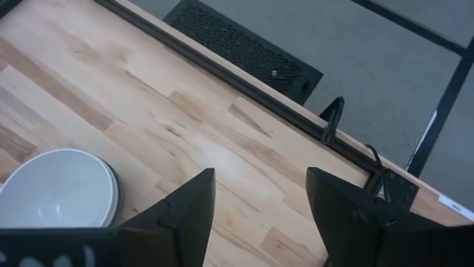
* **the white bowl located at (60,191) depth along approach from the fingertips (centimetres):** 21.2
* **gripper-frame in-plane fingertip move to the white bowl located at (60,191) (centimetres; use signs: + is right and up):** -28.1, -15.2
